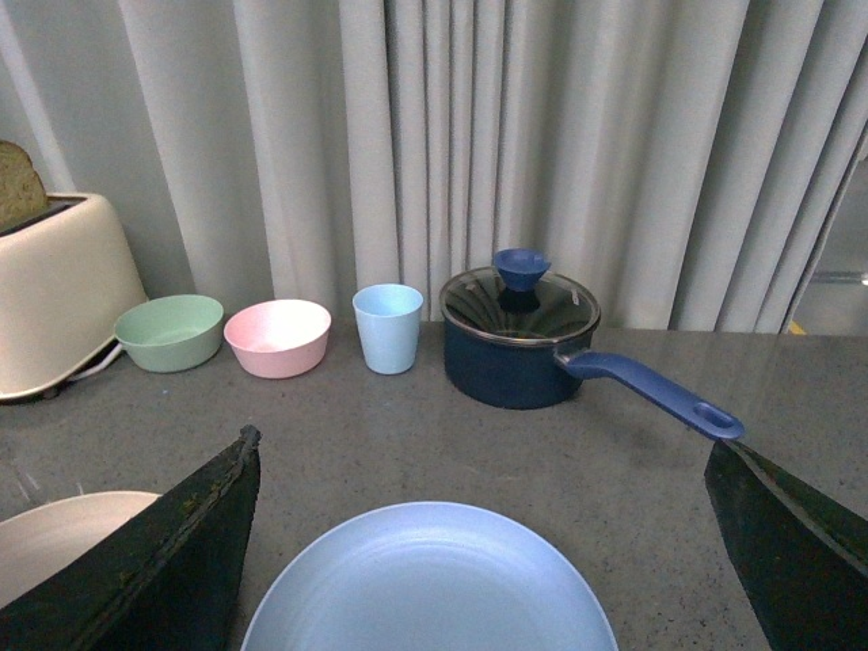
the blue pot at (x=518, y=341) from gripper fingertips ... 0.408 m
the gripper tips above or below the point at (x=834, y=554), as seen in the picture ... above
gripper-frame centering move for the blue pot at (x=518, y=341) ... 0.069 m to the right, 0.189 m down
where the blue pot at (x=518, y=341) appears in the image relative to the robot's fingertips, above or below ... above
